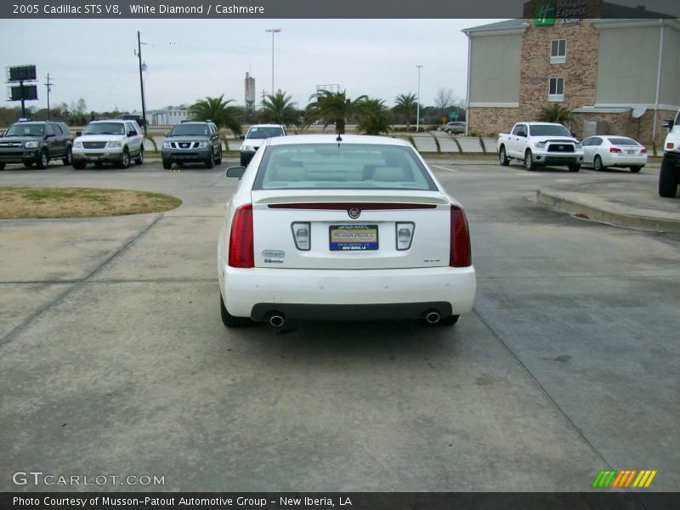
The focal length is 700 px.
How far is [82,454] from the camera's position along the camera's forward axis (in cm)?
374

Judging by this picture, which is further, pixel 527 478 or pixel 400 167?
pixel 400 167

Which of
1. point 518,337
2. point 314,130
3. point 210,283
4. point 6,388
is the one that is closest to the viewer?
point 6,388

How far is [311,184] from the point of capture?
5391 mm

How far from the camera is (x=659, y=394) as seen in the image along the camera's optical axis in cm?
459

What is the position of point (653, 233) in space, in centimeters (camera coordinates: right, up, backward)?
(487, 34, -1090)

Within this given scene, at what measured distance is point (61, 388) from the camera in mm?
4633

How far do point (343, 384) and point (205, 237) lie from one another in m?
6.11

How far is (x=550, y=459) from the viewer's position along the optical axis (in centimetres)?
372

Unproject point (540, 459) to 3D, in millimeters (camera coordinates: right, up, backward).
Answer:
(1063, -1085, -3721)

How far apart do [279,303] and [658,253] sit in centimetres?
643

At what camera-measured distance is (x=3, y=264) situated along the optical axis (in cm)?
834

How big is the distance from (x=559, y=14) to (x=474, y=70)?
26.8 ft

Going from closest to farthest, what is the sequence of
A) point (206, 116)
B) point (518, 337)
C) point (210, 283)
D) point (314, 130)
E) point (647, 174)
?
point (518, 337), point (210, 283), point (647, 174), point (206, 116), point (314, 130)

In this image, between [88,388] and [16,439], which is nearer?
[16,439]

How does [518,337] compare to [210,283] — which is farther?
[210,283]

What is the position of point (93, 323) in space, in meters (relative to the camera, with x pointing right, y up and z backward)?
(-2.14, -0.59, -6.09)

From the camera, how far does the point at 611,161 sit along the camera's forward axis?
26.7 m

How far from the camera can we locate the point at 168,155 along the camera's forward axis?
2545cm

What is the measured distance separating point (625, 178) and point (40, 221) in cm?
1848

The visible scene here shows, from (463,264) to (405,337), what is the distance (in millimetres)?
1003

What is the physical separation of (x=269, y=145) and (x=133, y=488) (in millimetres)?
3538

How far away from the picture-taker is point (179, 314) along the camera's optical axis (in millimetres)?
6383
